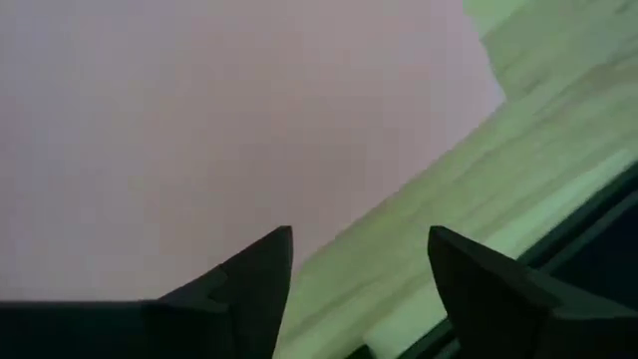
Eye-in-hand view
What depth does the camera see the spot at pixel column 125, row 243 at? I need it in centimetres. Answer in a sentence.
The camera sees the spot at pixel column 125, row 243 at a depth of 14.0 centimeters.
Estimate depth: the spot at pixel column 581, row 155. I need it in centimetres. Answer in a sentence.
The range from the camera to the spot at pixel column 581, row 155 is 18.0 centimeters.
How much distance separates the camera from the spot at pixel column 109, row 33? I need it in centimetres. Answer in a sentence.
Looking through the camera, the spot at pixel column 109, row 33 is about 12.4 centimeters away.
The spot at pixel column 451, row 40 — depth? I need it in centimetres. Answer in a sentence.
The spot at pixel column 451, row 40 has a depth from the camera of 15.2 centimeters.
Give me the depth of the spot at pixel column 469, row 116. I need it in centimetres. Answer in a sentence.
The depth at the spot at pixel column 469, row 116 is 16.2 centimeters.
